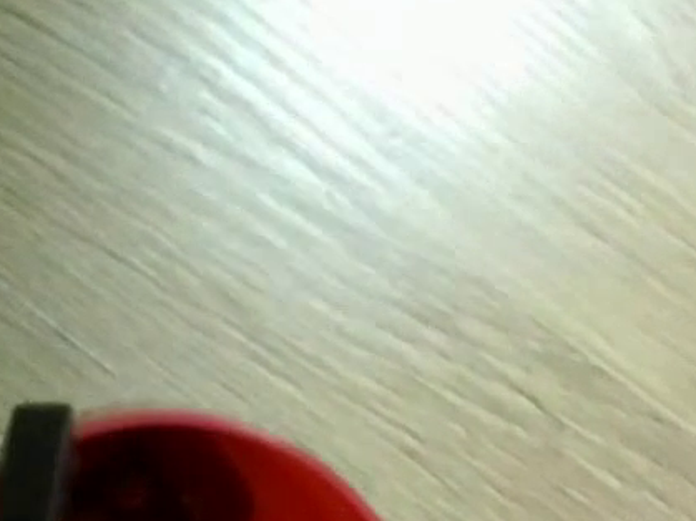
Q1. Depth to the point at (x=65, y=317), please. Tell me briefly.
A1. 26.4 cm or so.

Q2. Depth to the point at (x=103, y=397), please. Tell me briefly.
A2. 26.5 cm or so.

Q3. Depth to the point at (x=173, y=297), please. Tell me briefly.
A3. 27.0 cm or so.

Q4. Depth to the point at (x=608, y=201), please. Tell me briefly.
A4. 29.6 cm or so.

Q5. Depth to the point at (x=650, y=12), please. Tell me briefly.
A5. 30.0 cm or so.

